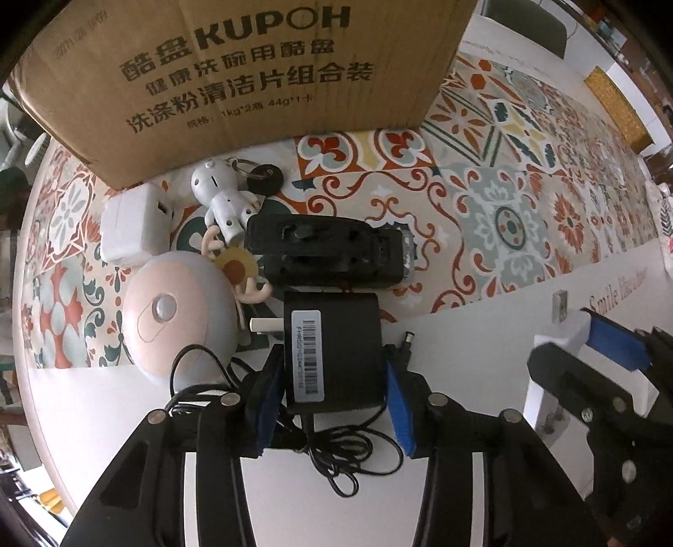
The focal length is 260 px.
Say the depth of the cardboard KUPOH box at (x=252, y=71). 86 mm
I'd like the distance from the camera to pixel (x=166, y=217). 129 mm
Out of the white figurine keychain at (x=222, y=197) and the black flashlight at (x=328, y=248), which one is the farther away? the white figurine keychain
What distance is there between the black power adapter at (x=332, y=336) and the white charger cube at (x=134, y=227)? 120 mm
Say the depth of the black power adapter at (x=332, y=336). 104 mm
Can you measure the cardboard KUPOH box at (x=252, y=71) to the black flashlight at (x=328, y=248)? 95 mm
